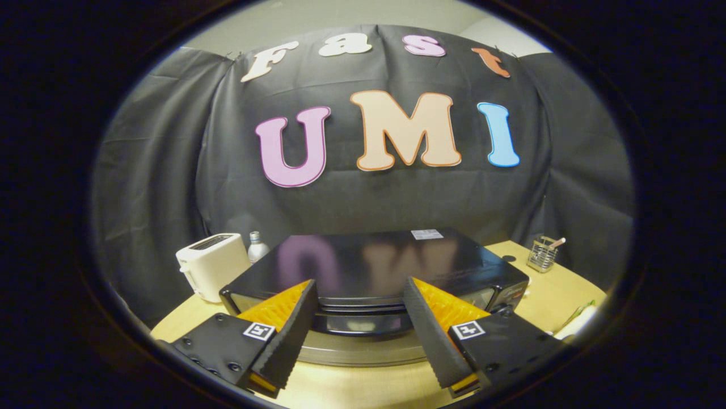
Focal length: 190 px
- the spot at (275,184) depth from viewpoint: 614 millimeters
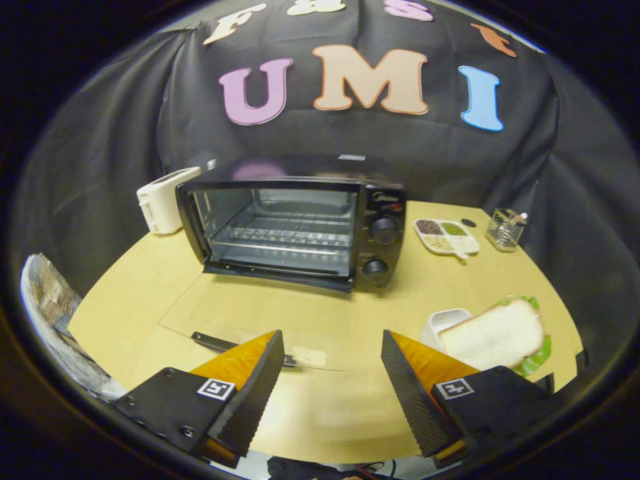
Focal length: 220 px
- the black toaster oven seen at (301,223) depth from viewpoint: 462 millimeters
